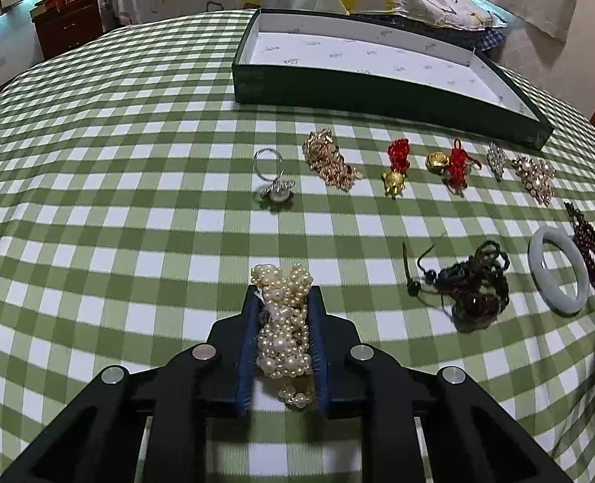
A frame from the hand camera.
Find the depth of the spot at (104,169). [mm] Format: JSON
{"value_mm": 170}

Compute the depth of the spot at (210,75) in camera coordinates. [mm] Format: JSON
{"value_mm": 248}

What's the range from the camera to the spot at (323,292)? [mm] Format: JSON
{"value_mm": 139}

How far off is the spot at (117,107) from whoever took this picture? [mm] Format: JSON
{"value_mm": 213}

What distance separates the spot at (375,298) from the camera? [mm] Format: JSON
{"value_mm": 140}

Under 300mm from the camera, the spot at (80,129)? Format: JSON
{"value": true}

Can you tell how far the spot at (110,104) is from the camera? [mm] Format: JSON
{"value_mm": 215}

